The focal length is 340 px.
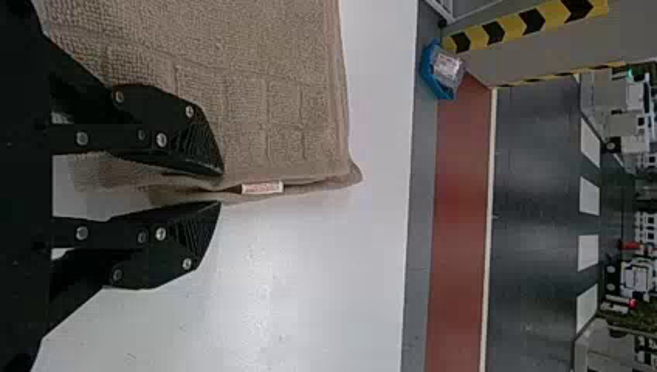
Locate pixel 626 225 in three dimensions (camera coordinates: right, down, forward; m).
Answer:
(8.209, 1.148, 9.333)

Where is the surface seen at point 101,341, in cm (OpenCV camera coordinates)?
(-11.6, 7.9, 16.7)

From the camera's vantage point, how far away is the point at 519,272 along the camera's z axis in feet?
10.209

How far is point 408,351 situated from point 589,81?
5855 millimetres

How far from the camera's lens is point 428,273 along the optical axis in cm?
193.6

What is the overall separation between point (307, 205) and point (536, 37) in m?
2.083

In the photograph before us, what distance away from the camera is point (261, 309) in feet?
0.761

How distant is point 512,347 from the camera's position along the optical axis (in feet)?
9.661

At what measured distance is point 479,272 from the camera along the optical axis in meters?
2.448

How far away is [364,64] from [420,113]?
1.668 m

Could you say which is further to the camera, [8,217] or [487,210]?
[487,210]

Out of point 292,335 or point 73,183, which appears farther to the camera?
point 292,335

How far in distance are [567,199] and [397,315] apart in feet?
17.469

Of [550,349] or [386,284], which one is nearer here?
[386,284]

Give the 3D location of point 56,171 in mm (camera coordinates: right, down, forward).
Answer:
(-129, -6, 155)

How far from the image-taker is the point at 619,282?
22.823 feet

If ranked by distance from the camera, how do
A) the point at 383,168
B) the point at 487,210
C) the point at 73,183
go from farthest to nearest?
1. the point at 487,210
2. the point at 383,168
3. the point at 73,183

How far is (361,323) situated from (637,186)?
1385.6cm

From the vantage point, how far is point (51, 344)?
0.154 meters

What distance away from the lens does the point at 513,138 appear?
9.974 ft

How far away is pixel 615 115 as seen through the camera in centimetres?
631.1

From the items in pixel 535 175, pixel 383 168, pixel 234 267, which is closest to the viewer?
pixel 234 267

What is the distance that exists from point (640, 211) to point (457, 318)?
466.65 inches
